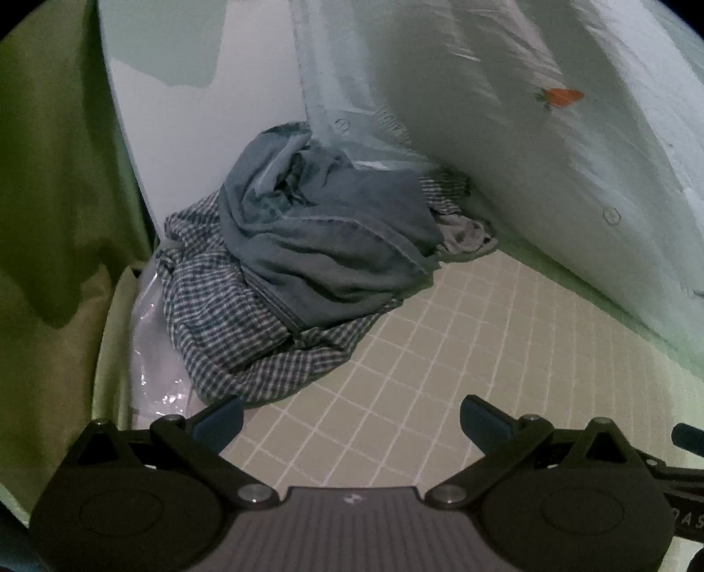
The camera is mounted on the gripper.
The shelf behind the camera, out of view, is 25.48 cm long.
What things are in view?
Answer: Crumpled clothes, green curtain, pale sheeting, clear plastic, grid-patterned surface, black gripper
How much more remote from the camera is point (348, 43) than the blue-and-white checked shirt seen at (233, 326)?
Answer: Roughly 7.5 cm farther from the camera.
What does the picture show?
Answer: A gripper faces a pile of crumpled clothes, including checked and blue-grey fabric, on a tiled-pattern surface beside pale sheeting and a green curtain.
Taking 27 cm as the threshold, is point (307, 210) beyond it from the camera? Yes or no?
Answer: Yes
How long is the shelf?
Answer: The shelf is 25.48 cm long.
